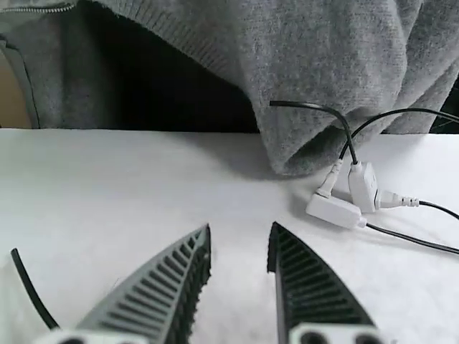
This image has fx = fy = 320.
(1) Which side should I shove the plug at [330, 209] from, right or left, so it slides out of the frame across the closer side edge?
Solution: left
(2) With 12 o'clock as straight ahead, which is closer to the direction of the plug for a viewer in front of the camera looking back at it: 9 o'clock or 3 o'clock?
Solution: 9 o'clock
